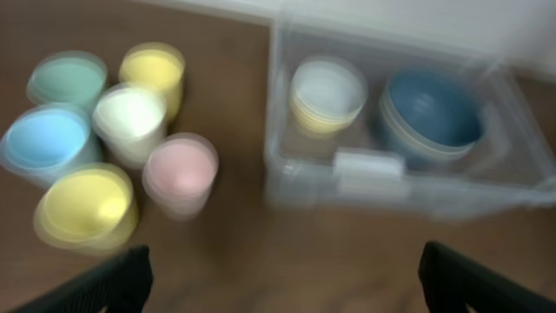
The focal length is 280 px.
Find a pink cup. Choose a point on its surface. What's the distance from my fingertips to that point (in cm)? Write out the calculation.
Where the fingertips would meet: pixel (277, 257), depth ~ 9.5 cm
Pink cup: pixel (180, 170), depth ~ 37.6 cm
Ahead = object depth - fingertip depth = 37.6 - 9.5 = 28.1 cm
Right of the fingertips ~ -13.3 cm
Down from the fingertips ~ -1.6 cm
Total distance = sqrt(ahead**2 + right**2 + down**2) = sqrt(28.1**2 + (-13.3)**2 + (-1.6)**2) = 31.1 cm
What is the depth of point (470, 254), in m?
0.43
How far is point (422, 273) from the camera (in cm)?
7.7
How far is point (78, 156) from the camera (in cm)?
30.6
